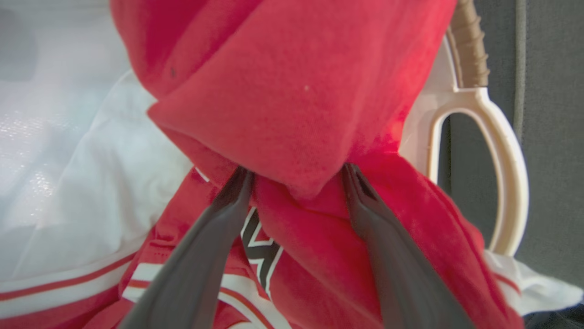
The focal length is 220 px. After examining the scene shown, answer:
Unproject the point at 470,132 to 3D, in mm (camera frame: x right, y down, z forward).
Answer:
(232, -31, 285)

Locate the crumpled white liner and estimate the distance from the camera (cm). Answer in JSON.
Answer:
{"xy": [125, 167], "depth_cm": 12.6}

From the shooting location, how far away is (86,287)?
10.6 cm

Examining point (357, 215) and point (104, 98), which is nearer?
point (357, 215)

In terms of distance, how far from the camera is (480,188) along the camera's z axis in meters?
0.29

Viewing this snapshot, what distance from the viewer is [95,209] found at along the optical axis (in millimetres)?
120

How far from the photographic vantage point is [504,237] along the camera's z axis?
3.90 inches

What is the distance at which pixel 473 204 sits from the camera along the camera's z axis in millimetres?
304

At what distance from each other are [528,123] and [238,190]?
0.30 m

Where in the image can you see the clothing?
(292,91)

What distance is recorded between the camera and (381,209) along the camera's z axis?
79 mm

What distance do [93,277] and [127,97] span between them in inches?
3.77

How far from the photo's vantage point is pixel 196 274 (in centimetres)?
6.1

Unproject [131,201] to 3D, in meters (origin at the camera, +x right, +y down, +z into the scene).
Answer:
(-0.096, 0.027, 0.129)

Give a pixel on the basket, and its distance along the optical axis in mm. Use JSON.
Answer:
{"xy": [511, 159], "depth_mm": 93}

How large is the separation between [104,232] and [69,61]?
0.09m

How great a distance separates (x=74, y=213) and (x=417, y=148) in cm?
19.3

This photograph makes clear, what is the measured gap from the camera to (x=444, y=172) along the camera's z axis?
349 mm

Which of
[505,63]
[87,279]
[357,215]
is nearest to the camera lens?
[357,215]

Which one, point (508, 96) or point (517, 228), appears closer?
point (517, 228)
